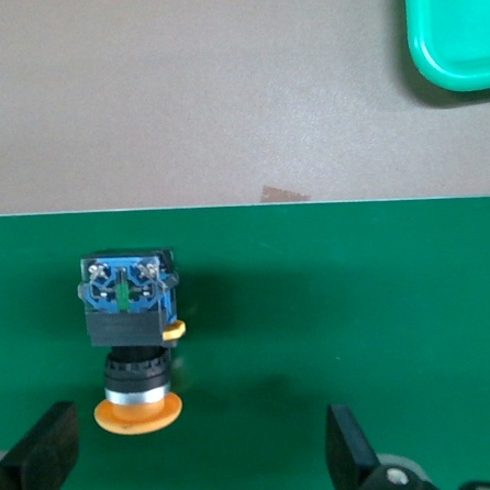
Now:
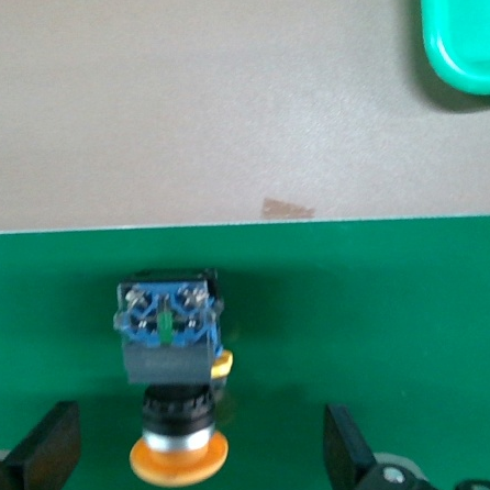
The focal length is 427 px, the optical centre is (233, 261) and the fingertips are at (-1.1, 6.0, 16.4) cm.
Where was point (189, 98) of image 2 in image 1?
[194, 93]
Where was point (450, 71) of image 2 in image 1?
[432, 70]
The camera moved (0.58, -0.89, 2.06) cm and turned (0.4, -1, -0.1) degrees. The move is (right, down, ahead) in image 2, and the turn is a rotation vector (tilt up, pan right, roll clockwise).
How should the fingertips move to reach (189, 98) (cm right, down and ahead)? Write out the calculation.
In image 1: (194, 93)
Lens distortion: small
Without the rotation = (194, 93) rotated by (-0.4, 1, 0.1) degrees = (202, 97)
Parallax in x = 202 − 189 = 13 px
Pixels from centre = 202 − 233 = -31 px
Depth = (focal length × move right − pixels from centre × move ahead) ÷ parallax = (427 × 0.58 − (-31) × 2.06) ÷ 13 = (247.66 − (-63.86)) ÷ 13 = 311.52 ÷ 13 = 24.0 cm
Right of the camera = (x − centre x) × depth ÷ focal length = (189 − 233) × 24.0 ÷ 427 = -2.5 cm
Down from the camera = (y − centre y) × depth ÷ focal length = (98 − 261) × 24.0 ÷ 427 = -9.2 cm
From the fingertips = (right, down, depth) − fingertips = (-2.5, -9.2, 24.0) − (-1.1, 6.0, 16.4) = (-1.4, -15.2, 7.6) cm
If I closed now, would that point be between the fingertips? no
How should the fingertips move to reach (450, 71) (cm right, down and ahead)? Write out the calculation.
In image 1: (432, 70)
Lens distortion: small
Without the rotation = (432, 70) rotated by (-0.4, 1, 0.1) degrees = (441, 72)
Parallax in x = 441 − 450 = -9 px, too small to triangulate
Depth ≈ 20.0 cm
Right of the camera ≈ 10.3 cm
Down from the camera ≈ -9.0 cm
From the fingertips = (right, down, depth) − fingertips = (10.3, -9.0, 20.0) − (-1.1, 6.0, 16.4) = (11.4, -15.0, 3.6) cm
If I closed now, would that point be between the fingertips? no
